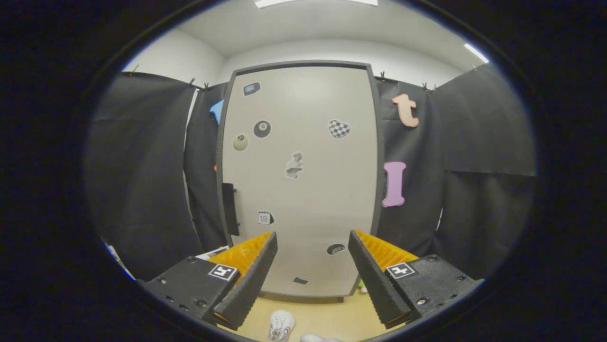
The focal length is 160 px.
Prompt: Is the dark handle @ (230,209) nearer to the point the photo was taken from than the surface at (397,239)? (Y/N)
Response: Y

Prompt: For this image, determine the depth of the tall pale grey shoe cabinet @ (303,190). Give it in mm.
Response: 331

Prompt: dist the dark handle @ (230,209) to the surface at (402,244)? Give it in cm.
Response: 105.3

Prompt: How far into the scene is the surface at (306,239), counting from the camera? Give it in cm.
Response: 34.2

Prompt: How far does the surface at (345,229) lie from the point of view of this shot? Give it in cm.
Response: 33.1

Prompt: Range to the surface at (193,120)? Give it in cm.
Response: 85.6

